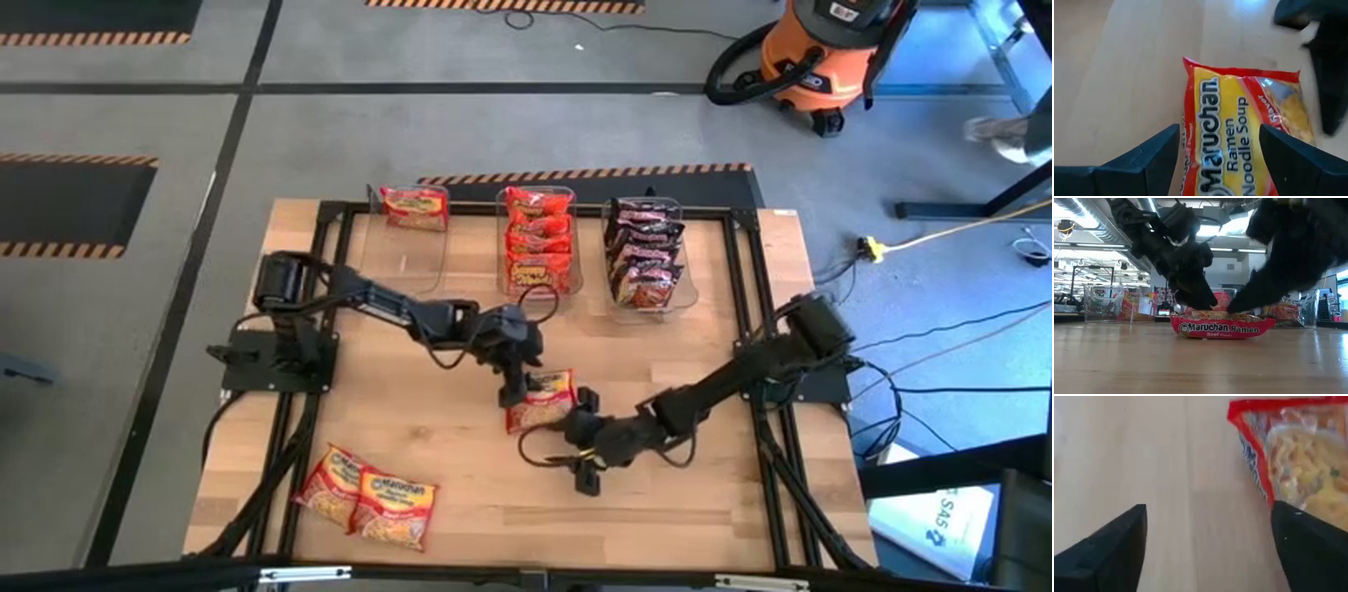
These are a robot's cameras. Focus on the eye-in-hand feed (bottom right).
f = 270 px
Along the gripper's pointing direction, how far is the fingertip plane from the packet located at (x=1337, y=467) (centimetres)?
2.1 cm
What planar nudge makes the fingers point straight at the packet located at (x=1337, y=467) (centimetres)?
6.2 cm right, 1.6 cm up
